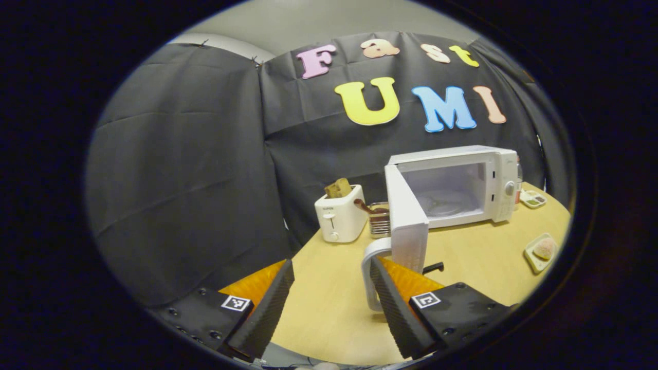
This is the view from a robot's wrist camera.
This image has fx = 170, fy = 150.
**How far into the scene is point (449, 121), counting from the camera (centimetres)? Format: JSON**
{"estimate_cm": 69.6}

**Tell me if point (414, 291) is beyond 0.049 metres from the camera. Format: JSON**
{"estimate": true}

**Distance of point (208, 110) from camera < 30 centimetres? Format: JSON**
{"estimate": false}

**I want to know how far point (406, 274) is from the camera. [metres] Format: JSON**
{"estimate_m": 0.100}

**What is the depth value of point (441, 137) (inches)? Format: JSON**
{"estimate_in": 29.2}

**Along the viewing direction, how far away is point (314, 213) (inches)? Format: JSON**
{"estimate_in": 40.1}

